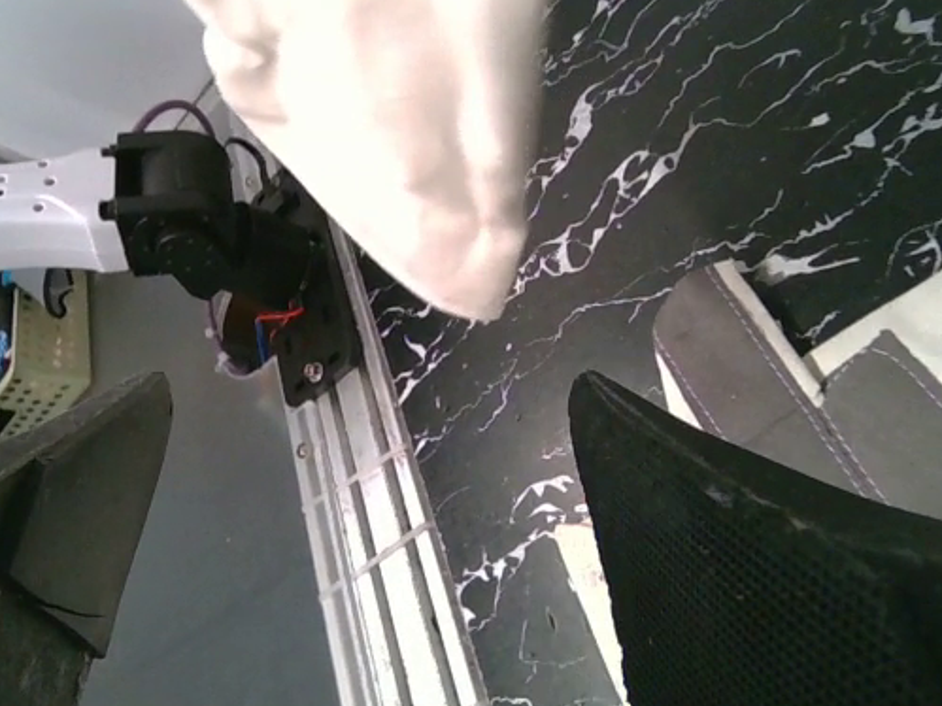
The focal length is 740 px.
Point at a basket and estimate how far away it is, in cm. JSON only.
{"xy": [48, 376], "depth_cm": 72.5}
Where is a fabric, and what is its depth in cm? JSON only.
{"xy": [319, 34], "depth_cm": 19.8}
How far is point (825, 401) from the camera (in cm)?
27.2
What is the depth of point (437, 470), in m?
0.404
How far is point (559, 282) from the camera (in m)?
0.382
